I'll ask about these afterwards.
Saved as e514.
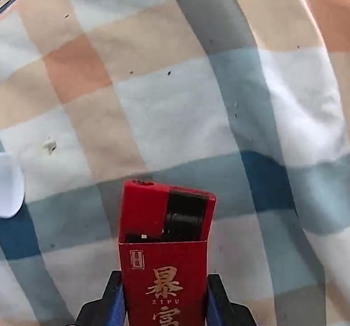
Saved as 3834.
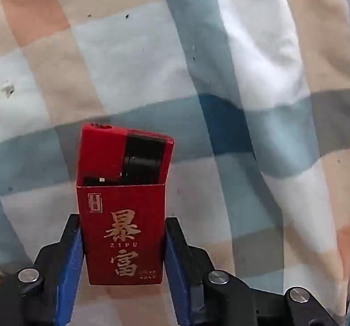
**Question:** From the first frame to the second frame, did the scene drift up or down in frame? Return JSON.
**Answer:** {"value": "up"}

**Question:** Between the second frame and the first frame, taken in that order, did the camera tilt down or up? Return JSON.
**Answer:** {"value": "up"}

